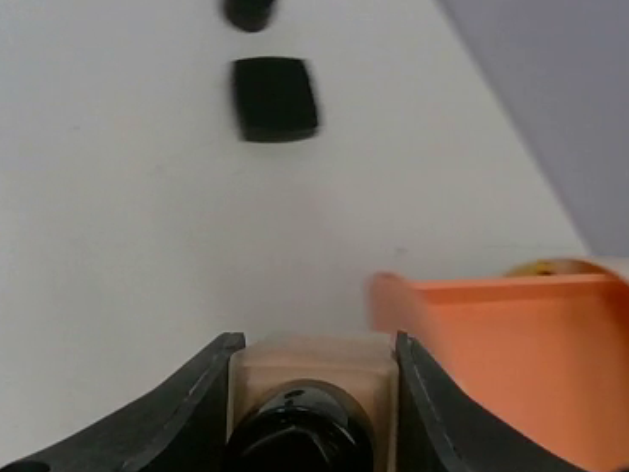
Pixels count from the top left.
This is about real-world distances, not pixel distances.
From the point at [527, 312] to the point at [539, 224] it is 26.3 cm.
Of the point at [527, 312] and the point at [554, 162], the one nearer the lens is the point at [527, 312].
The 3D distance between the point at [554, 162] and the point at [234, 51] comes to 29.3 cm.
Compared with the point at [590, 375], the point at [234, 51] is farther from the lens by 23.4 cm.
